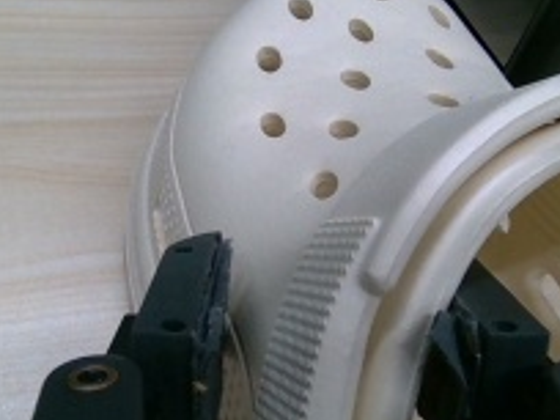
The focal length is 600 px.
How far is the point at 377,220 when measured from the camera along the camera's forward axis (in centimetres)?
8.1

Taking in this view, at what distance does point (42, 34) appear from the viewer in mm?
245

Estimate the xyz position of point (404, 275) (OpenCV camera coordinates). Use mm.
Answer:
(17, 9, 82)

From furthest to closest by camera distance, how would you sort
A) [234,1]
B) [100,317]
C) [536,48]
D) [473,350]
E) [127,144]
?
[234,1]
[127,144]
[536,48]
[100,317]
[473,350]

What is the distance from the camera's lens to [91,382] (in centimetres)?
6.8

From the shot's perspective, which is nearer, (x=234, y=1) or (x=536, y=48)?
(x=536, y=48)

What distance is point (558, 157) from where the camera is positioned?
3.40 inches

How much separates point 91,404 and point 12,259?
127 mm

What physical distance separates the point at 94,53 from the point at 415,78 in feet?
0.470

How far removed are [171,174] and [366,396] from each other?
0.310 feet

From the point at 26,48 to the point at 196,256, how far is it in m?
0.183

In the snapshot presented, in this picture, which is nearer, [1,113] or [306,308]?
[306,308]

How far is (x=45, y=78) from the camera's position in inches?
9.00

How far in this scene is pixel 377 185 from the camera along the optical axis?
8.8cm

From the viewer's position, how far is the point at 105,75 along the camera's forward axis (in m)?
0.235

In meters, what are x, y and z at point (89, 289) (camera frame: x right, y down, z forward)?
(-0.056, 0.023, 0.172)

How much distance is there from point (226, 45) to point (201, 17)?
11.1cm

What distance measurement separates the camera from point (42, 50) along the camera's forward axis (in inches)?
9.39

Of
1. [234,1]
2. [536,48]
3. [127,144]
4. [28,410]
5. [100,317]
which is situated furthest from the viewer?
[234,1]

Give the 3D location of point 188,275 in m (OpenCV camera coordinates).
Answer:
(-0.014, 0.010, 0.089)

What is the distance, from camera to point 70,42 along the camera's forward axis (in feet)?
0.802

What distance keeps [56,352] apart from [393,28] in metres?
0.129
